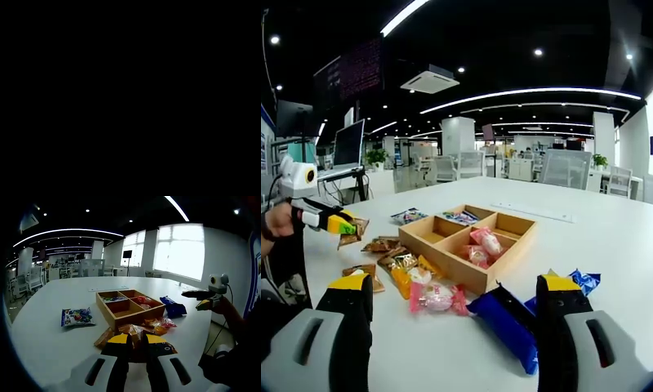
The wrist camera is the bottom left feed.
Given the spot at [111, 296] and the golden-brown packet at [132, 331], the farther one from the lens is the spot at [111, 296].
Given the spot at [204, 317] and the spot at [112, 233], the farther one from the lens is the spot at [112, 233].
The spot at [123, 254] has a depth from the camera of 362.7 centimeters.
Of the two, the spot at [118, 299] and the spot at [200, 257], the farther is the spot at [200, 257].
